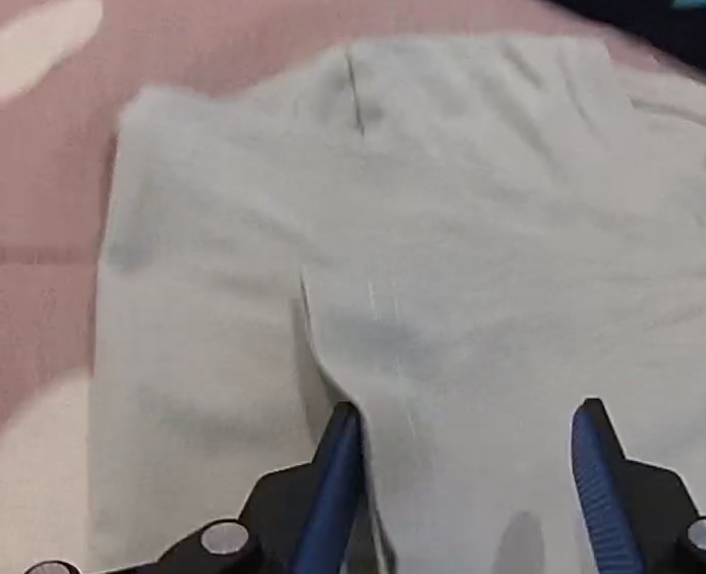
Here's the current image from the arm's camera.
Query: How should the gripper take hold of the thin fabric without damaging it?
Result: Pinch the edge gently
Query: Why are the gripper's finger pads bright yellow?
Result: They aren't yellow; the finger pads are blue.
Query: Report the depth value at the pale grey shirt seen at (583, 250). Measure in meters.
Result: 0.175 meters
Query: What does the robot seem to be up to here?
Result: It seems to be folding or unfolding a pale garment.
